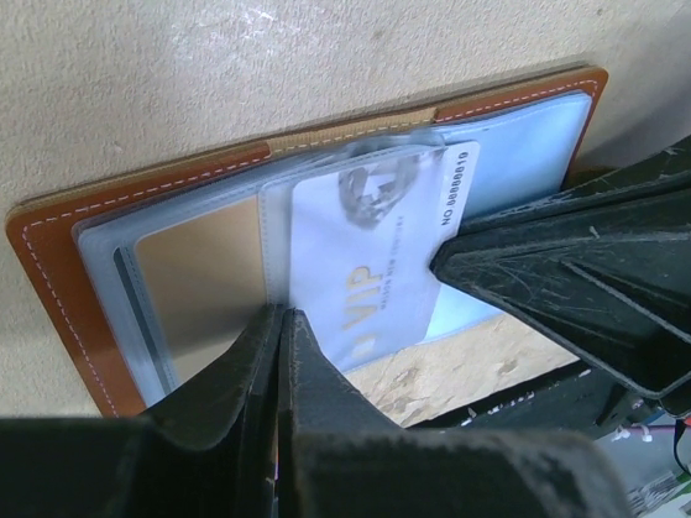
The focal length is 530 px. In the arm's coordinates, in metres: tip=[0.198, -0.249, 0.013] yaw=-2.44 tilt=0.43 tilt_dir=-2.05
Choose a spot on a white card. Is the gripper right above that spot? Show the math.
White card: pixel (371, 250)
Spot straight below the gripper: (267, 289)
Gap right in the image ≈ 0.029 m
Gap up in the image ≈ 0.012 m
Image right, in the arm's axes = (cos(yaw), sin(yaw)) = (cos(-2.44), sin(-2.44)) = (-0.764, -0.645)
Image up, in the arm's axes = (-sin(yaw), cos(yaw)) = (0.645, -0.764)
Move = gap right * image right + gap up * image up = 0.029 * (-0.764, -0.645) + 0.012 * (0.645, -0.764) = (-0.014, -0.028) m
Goal = tip + move = (0.198, -0.249) + (-0.014, -0.028) = (0.184, -0.277) m
Length of the move = sqrt((-0.014)^2 + (-0.028)^2) = 0.031 m
Lined up (within 0.02 m)? 0.031 >= 0.02, so no
